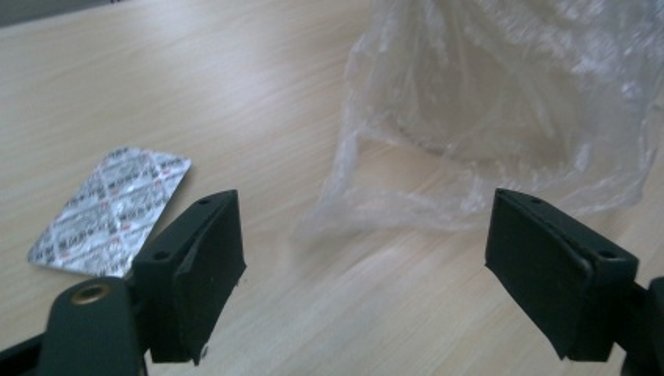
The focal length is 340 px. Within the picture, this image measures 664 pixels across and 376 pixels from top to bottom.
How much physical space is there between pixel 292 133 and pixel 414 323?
6.03 inches

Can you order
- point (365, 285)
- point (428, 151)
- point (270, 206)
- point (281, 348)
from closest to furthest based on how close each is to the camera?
point (281, 348) → point (365, 285) → point (270, 206) → point (428, 151)

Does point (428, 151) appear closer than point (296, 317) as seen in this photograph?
No

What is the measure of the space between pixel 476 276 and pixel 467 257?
0.039ft

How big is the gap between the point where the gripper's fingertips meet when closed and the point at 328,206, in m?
0.102

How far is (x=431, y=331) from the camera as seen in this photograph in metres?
0.172

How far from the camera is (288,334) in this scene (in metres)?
0.169

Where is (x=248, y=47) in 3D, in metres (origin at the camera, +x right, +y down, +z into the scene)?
(-0.080, -0.133, 0.321)

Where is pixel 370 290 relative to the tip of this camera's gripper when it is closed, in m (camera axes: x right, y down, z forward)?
(0.011, 0.048, 0.070)

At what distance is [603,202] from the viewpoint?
175mm

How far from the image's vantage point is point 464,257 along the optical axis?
19.7 centimetres

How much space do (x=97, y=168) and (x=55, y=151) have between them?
48 mm

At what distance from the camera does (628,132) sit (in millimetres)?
161

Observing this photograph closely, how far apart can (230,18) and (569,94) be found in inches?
12.74

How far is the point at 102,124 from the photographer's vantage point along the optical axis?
0.825ft

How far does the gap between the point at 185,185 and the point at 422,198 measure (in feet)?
0.504

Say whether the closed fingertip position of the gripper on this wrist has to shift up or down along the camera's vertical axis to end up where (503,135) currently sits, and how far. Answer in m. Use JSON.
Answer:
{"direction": "up", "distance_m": 0.035}

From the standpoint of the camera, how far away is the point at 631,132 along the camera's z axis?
161 millimetres

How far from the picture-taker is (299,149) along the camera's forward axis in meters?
0.244

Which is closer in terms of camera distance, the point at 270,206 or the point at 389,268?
the point at 389,268

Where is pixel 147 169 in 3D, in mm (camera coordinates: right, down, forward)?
(-118, -12, 216)

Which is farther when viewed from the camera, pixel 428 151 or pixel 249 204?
pixel 428 151

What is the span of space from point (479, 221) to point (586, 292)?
0.154m

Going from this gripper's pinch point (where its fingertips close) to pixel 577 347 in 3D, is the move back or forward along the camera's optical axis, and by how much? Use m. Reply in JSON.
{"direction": "back", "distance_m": 0.047}

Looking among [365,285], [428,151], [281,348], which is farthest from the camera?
[428,151]

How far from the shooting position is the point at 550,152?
0.552ft

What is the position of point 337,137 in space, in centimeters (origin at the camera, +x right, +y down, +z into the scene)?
(0.4, -3.8, 25.2)
